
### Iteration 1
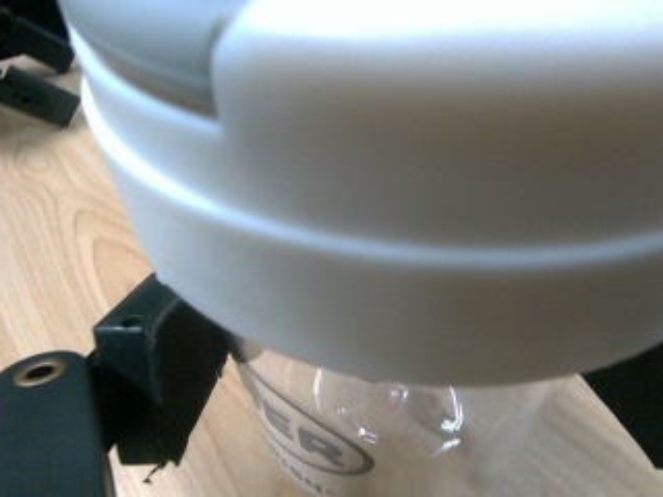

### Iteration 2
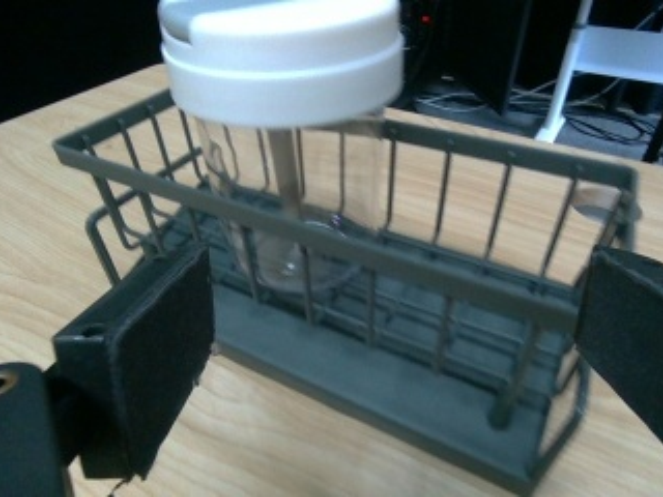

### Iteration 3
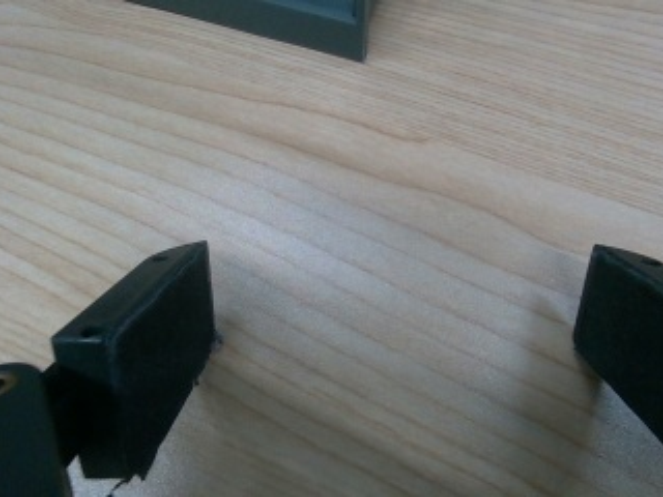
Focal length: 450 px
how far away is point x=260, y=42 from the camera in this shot about 14.7 cm
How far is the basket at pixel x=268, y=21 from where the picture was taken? about 14.2 cm
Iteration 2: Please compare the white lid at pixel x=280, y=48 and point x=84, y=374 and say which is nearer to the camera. point x=84, y=374
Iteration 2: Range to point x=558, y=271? about 27.2 cm
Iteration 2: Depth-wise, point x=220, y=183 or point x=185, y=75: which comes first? point x=185, y=75
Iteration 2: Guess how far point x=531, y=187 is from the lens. about 34.5 cm
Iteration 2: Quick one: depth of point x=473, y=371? about 19.3 cm
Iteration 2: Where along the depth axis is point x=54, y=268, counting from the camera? about 29.5 cm
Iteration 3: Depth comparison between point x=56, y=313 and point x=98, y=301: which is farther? point x=56, y=313
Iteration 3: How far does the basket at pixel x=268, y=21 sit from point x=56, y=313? about 10.4 cm
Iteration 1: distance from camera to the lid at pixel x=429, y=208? about 3.9 cm
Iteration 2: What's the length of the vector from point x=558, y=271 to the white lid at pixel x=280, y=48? about 22.3 cm
